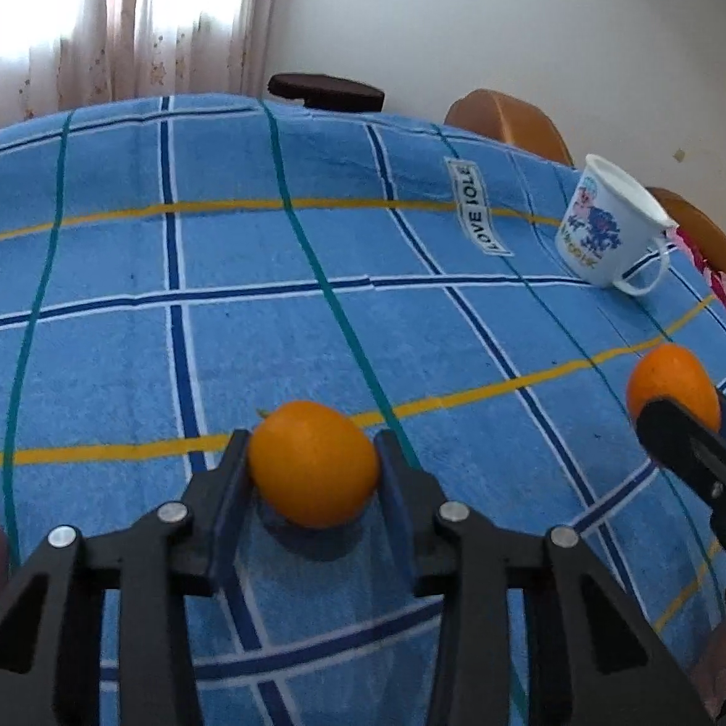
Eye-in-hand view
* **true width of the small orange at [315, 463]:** 4 cm
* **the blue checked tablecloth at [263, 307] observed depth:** 18 cm
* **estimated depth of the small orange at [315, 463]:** 10 cm
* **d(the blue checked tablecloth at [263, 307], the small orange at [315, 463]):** 10 cm
